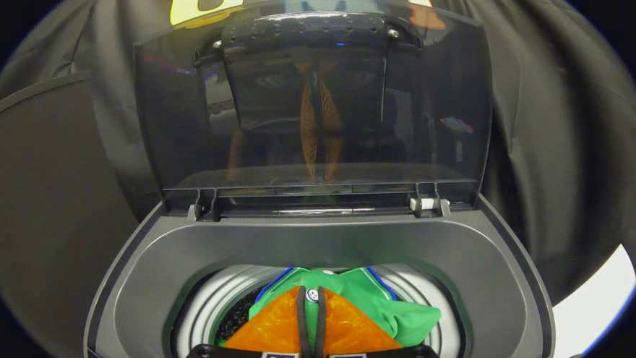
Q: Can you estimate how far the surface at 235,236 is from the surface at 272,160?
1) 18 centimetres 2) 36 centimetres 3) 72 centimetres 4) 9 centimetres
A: 4
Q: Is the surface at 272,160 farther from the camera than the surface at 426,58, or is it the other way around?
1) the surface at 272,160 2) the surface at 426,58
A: 1
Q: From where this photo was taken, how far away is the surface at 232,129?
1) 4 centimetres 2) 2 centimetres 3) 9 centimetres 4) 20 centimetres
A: 4
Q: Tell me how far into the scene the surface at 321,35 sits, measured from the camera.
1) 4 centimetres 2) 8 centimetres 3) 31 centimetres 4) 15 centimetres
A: 4
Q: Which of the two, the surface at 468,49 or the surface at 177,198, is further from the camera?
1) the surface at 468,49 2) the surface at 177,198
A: 2
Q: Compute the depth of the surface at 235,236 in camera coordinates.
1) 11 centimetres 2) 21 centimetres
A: 2
